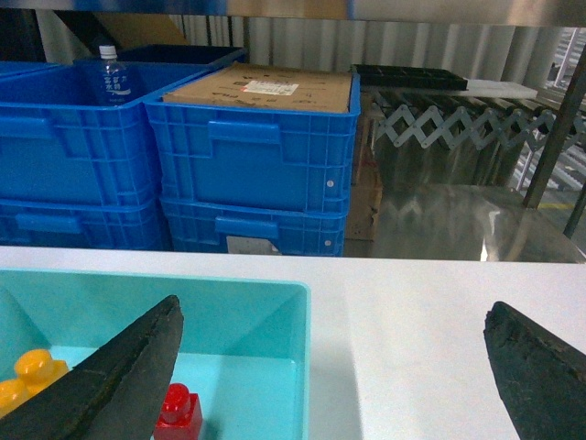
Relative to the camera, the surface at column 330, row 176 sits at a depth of 0.557 m.
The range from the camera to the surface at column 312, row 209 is 0.586 m.
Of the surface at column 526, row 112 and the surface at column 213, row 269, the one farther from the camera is the surface at column 526, row 112.
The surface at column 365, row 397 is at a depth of 0.363 m.
